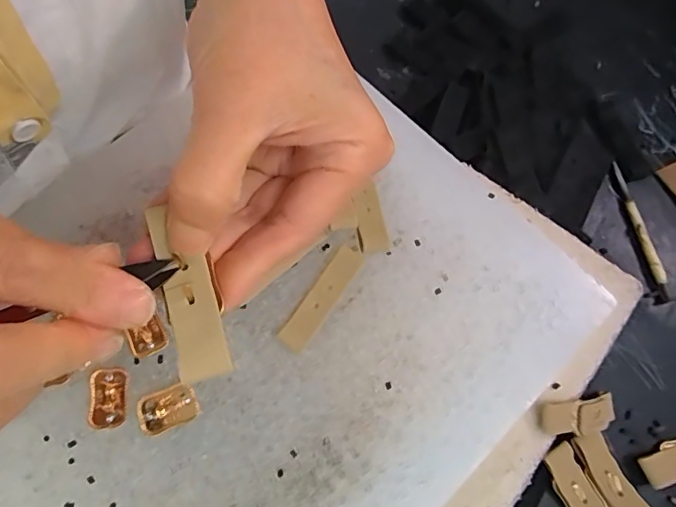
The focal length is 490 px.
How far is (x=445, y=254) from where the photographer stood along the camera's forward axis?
0.889ft

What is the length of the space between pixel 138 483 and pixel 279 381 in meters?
0.079

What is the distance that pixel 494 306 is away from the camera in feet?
0.878

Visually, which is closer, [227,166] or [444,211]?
[227,166]

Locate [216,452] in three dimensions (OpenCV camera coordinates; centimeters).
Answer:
(-5.8, 9.3, 23.0)

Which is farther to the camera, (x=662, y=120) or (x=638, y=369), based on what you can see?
(x=662, y=120)

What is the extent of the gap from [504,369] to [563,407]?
41mm

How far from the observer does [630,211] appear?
337 millimetres

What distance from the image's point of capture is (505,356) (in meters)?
0.262

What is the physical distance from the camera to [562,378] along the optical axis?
27.2 cm

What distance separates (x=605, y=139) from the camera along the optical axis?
35.1 cm

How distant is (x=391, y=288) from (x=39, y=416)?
0.184m

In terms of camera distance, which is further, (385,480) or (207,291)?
(385,480)

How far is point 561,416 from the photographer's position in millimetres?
271

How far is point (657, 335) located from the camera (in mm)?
323

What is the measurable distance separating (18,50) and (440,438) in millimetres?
251

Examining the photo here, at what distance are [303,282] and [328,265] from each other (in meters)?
0.016

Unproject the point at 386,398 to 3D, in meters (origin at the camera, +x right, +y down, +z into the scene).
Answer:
(0.022, 0.070, 0.246)

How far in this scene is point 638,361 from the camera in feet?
1.034

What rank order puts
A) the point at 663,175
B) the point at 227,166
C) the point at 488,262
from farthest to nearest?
the point at 663,175 > the point at 488,262 > the point at 227,166

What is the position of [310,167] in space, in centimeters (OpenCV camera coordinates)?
(-1.0, -2.9, 16.1)

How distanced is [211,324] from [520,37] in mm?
326

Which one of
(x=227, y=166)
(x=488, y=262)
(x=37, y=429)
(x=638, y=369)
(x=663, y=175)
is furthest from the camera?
(x=663, y=175)
